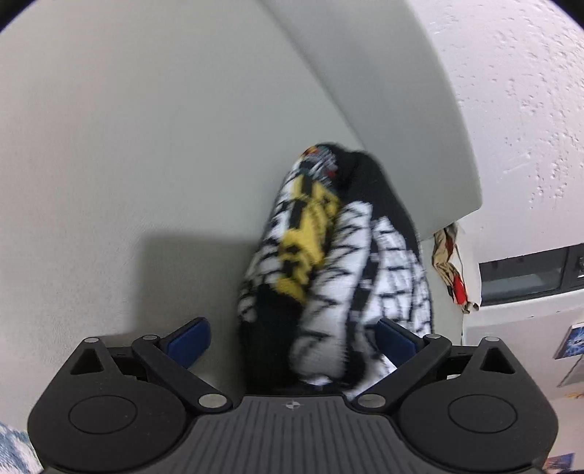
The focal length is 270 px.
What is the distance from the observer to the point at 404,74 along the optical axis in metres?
0.447

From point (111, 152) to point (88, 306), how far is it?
10.3 cm

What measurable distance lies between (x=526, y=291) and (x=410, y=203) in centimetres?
109.7

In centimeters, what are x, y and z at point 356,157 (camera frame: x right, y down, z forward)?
(5.9, -10.3, 26.0)

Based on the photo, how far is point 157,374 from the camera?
0.233 feet

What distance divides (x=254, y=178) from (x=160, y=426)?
9.48 inches

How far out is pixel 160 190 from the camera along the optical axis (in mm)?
176

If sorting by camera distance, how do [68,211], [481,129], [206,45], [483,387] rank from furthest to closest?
[481,129]
[206,45]
[68,211]
[483,387]

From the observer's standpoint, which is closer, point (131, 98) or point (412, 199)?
point (131, 98)

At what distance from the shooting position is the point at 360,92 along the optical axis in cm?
47.8

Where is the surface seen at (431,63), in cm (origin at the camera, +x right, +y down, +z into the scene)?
(28.6, -42.0, 42.6)

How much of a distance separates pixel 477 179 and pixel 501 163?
132mm

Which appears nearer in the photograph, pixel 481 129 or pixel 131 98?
pixel 131 98

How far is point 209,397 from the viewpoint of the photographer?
2.45 inches

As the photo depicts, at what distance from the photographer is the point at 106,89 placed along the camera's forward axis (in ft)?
0.458

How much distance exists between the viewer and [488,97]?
1.602 feet

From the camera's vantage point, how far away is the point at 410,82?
1.504 feet

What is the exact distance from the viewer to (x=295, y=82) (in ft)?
1.215

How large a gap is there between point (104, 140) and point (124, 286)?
103 millimetres

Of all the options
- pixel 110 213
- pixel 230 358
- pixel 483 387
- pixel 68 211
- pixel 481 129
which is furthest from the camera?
pixel 481 129

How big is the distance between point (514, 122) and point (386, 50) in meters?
0.417

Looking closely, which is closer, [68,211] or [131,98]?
[68,211]

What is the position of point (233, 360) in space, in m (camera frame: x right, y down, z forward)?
(-0.050, 0.077, 0.197)
